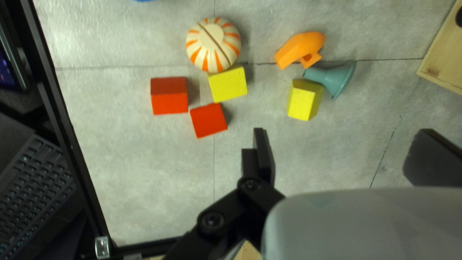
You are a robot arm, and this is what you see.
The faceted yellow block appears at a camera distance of 31 cm.
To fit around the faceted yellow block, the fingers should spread 4 cm.
